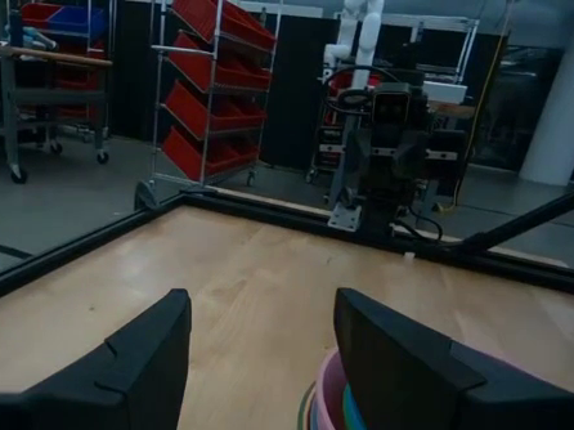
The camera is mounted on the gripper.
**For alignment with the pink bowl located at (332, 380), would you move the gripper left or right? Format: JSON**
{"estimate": "right"}

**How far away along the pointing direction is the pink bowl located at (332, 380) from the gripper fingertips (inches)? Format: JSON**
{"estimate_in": 3.6}

